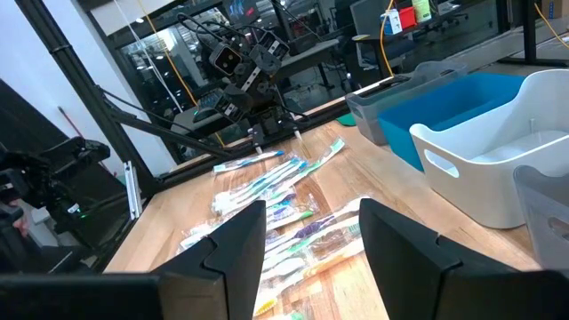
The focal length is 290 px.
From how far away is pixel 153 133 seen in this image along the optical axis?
2.332ft

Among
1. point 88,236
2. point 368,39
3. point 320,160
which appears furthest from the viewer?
point 368,39

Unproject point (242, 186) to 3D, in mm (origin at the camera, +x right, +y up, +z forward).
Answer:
(-100, -54, 607)

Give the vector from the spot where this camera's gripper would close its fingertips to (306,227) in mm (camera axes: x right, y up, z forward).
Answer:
(12, -72, 284)

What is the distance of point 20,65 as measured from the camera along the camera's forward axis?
3.195 meters

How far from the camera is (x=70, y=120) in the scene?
136.34 inches

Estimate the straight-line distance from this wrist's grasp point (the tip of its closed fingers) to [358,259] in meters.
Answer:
0.231

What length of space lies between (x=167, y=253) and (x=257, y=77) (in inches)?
14.06

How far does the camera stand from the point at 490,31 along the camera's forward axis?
3715 millimetres

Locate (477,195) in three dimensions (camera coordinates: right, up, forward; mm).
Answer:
(178, -33, 271)

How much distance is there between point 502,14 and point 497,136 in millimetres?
4399

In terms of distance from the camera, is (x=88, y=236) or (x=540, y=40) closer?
(x=88, y=236)

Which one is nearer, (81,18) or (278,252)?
(278,252)

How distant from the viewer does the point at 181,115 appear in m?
1.415

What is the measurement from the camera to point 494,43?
11.382 feet

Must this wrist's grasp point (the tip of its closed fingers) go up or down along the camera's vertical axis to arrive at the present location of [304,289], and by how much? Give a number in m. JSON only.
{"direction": "down", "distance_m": 0.117}

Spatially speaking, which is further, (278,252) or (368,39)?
(368,39)

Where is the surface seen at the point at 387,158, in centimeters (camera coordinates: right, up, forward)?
(16.3, 0.4, 48.3)

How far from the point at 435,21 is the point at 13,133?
361.7cm

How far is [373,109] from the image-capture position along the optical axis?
508mm

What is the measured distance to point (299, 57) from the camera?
1.194 m

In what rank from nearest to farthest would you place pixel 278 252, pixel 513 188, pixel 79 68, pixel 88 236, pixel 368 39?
pixel 513 188, pixel 278 252, pixel 79 68, pixel 88 236, pixel 368 39

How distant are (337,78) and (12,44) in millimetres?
3662

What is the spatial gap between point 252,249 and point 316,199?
0.378 meters

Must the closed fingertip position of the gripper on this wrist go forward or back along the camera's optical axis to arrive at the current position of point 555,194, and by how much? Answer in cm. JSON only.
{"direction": "forward", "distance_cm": 10.1}

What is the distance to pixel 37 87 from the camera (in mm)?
3294

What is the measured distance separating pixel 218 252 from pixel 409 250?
4.6cm
